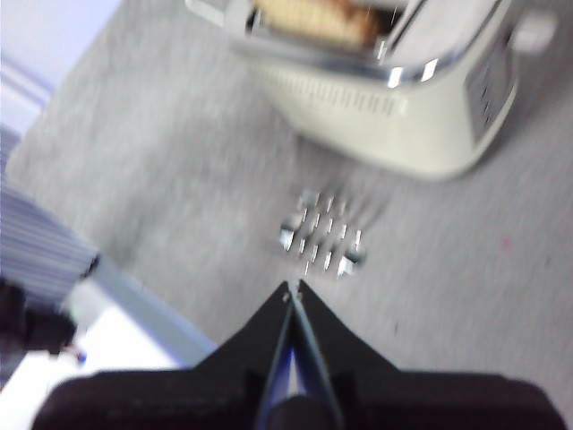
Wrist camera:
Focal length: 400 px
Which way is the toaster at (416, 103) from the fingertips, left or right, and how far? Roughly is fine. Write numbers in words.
nine centimetres to the right
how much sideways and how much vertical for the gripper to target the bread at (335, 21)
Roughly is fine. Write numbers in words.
three centimetres to the right, ten centimetres up
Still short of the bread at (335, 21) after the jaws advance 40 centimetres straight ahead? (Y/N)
N
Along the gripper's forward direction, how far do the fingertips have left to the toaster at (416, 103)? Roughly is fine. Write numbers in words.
twenty-one centimetres
